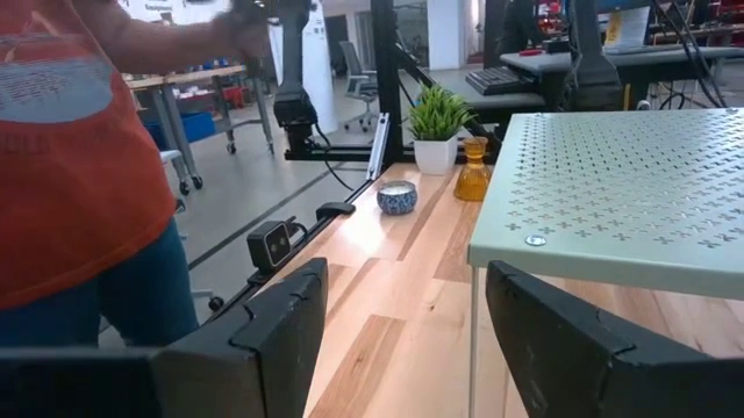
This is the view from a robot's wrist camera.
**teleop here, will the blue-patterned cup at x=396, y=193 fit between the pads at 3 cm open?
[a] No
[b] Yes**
[a]

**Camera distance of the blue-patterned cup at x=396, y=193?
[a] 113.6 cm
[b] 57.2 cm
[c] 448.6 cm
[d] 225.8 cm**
[b]

